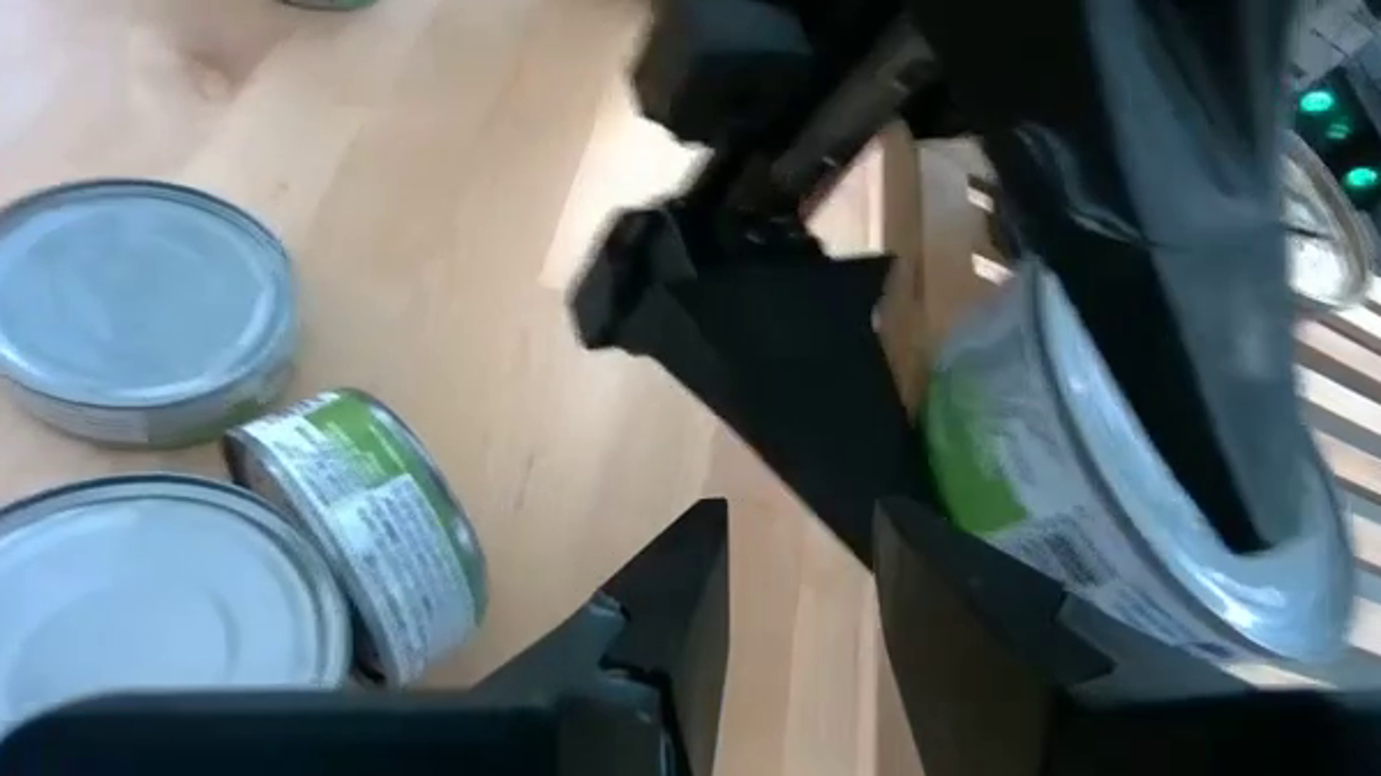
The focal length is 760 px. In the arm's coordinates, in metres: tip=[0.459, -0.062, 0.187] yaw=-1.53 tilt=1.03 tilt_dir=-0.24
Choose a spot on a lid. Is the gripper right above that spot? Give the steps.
Lid: pixel (137, 273)
Spot straight below the gripper: (508, 767)
Offset right in the image ≈ -0.148 m
Offset up in the image ≈ 0.125 m
Image right, in the arm's axes = (cos(yaw), sin(yaw)) = (cos(-1.53), sin(-1.53)) = (0.041, -0.999)
Image up, in the arm's axes = (-sin(yaw), cos(yaw)) = (0.999, 0.041)
Move = offset right · image right + offset up · image up = -0.148 · (0.041, -0.999) + 0.125 · (0.999, 0.041) = (0.119, 0.153) m
Target = tip + move = (0.459, -0.062) + (0.119, 0.153) = (0.578, 0.091) m
Length of the move = √(0.119² + 0.153²) = 0.194 m
Lined up (within 0.02 m)? 0.194 ≥ 0.02, so no
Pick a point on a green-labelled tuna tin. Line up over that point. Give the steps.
Green-labelled tuna tin: pixel (326, 458)
Spot straight below the gripper: (508, 767)
Offset right in the image ≈ -0.072 m
Offset up in the image ≈ 0.050 m
Image right, in the arm's axes = (cos(yaw), sin(yaw)) = (cos(-1.53), sin(-1.53)) = (0.041, -0.999)
Image up, in the arm's axes = (-sin(yaw), cos(yaw)) = (0.999, 0.041)
Move = offset right · image right + offset up · image up = -0.072 · (0.041, -0.999) + 0.050 · (0.999, 0.041) = (0.047, 0.074) m
Target = tip + move = (0.459, -0.062) + (0.047, 0.074) = (0.506, 0.012) m
Length of the move = √(0.047² + 0.074²) = 0.088 m
Lined up before the move (within 0.02 m)? 0.088 ≥ 0.02, so no
